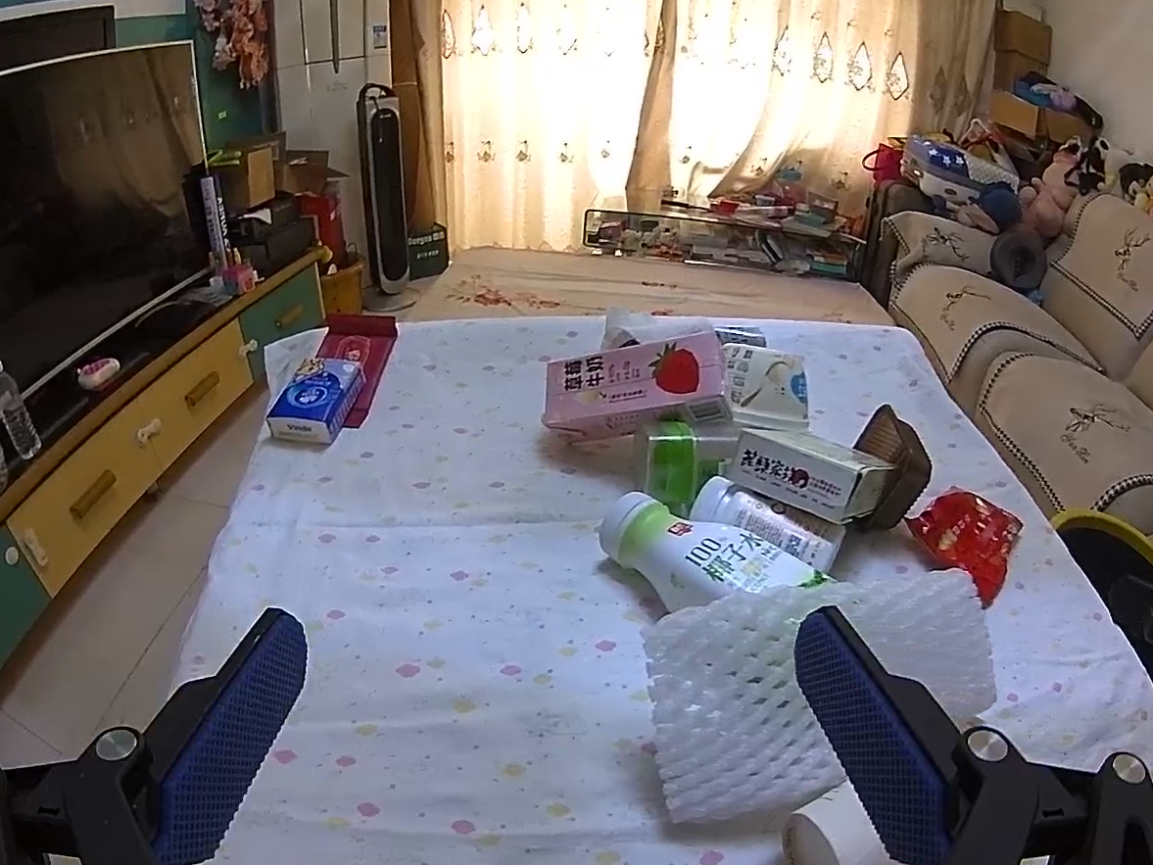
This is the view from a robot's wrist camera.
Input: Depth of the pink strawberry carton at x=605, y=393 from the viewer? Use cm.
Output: About 40.2 centimetres
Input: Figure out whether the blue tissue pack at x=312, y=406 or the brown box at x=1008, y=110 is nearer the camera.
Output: The blue tissue pack
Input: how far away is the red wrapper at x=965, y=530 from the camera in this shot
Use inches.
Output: About 13.5 inches
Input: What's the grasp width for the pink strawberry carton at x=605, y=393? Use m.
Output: About 0.057 metres
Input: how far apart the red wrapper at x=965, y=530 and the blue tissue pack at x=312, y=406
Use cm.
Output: About 48.4 centimetres
